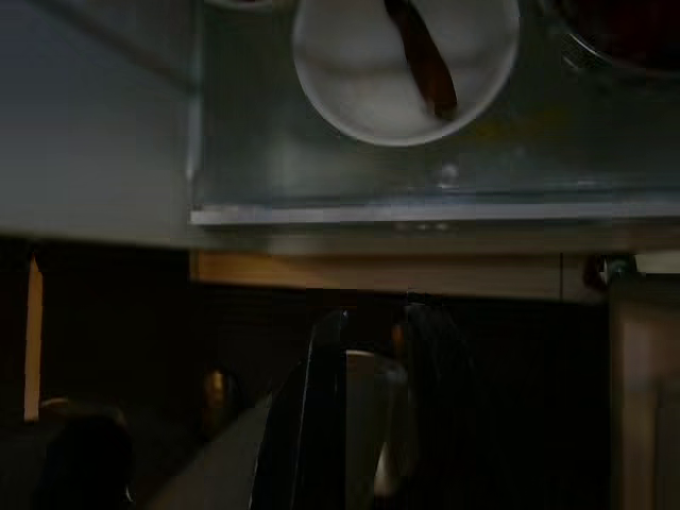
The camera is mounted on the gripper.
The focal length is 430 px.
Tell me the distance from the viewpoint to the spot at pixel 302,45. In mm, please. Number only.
280

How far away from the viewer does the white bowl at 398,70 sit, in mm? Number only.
292

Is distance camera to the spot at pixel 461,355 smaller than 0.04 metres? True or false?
False.

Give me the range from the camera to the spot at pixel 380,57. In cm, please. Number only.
29.4

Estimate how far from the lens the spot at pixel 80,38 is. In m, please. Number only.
0.234

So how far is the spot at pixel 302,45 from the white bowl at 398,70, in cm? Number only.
6.7

